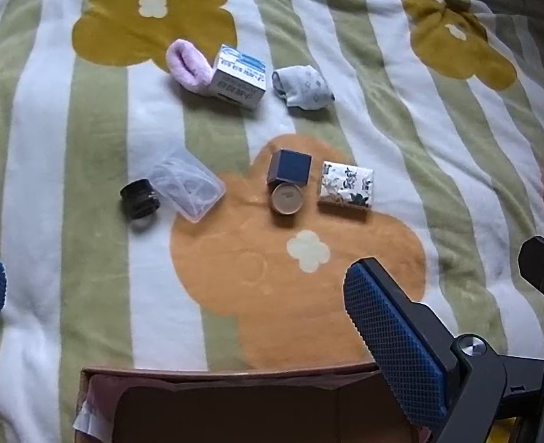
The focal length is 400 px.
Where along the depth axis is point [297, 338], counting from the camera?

39.0cm

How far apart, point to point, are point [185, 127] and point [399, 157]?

27.4cm

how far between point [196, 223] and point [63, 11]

39.9cm

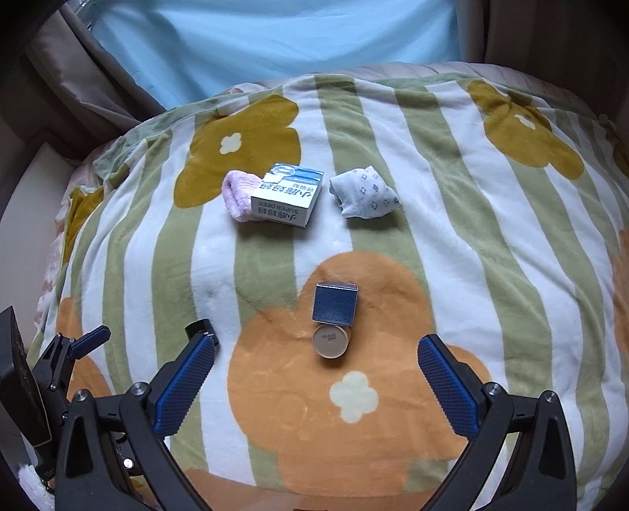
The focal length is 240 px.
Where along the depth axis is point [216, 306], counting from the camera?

27.5cm

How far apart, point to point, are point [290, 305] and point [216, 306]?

9.7cm

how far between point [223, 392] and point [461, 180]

41.2cm

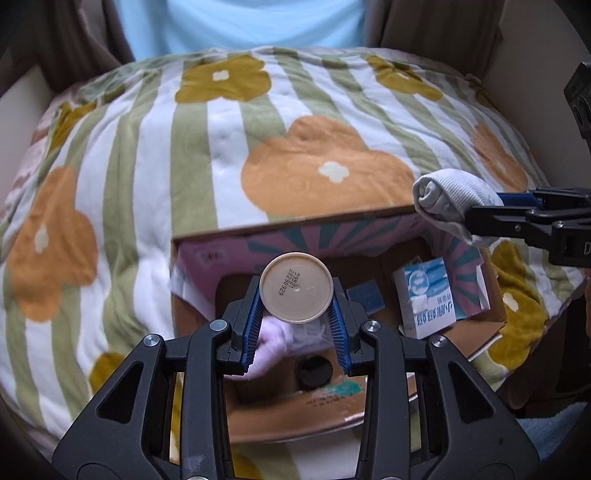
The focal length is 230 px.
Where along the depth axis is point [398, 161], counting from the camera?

36.7cm

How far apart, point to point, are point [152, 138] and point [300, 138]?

27.4cm

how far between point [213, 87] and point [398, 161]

45.2cm

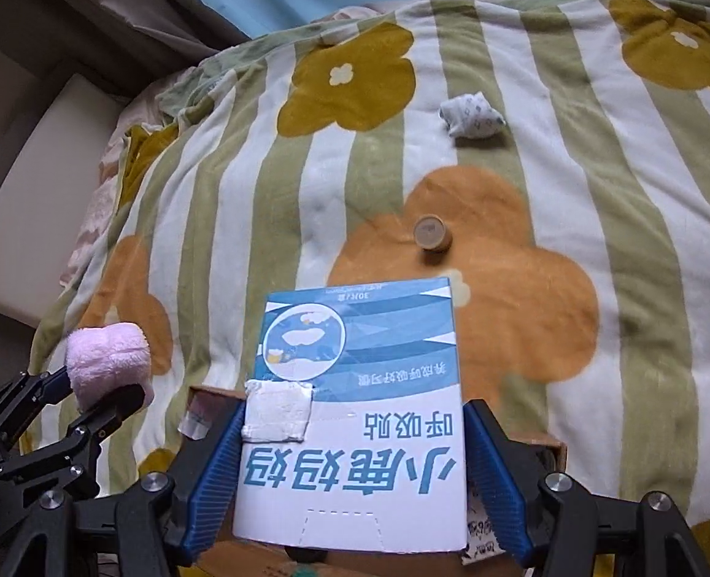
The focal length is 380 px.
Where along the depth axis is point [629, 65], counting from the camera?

33.0cm

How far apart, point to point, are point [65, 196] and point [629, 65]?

110.7cm

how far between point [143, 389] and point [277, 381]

12.5cm

